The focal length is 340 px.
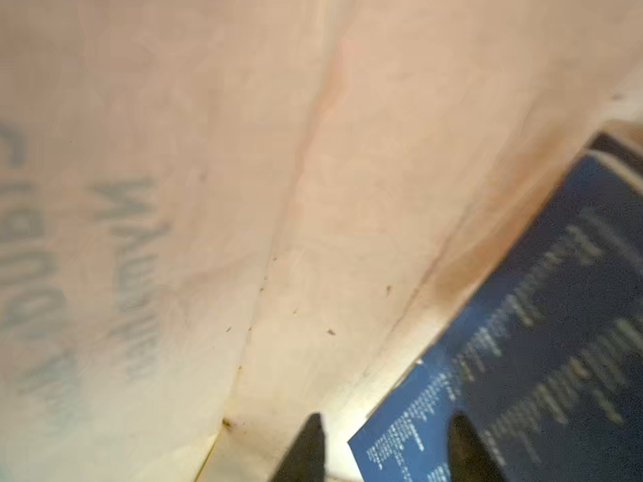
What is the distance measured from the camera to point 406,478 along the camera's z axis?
146 mm

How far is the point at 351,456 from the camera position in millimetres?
205

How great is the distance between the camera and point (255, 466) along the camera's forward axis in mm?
223

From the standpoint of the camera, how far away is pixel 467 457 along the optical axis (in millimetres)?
71

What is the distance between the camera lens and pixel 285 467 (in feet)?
0.25

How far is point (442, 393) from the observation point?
0.13 m

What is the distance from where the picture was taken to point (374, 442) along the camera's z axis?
6.67 inches

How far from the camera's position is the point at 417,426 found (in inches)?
5.56
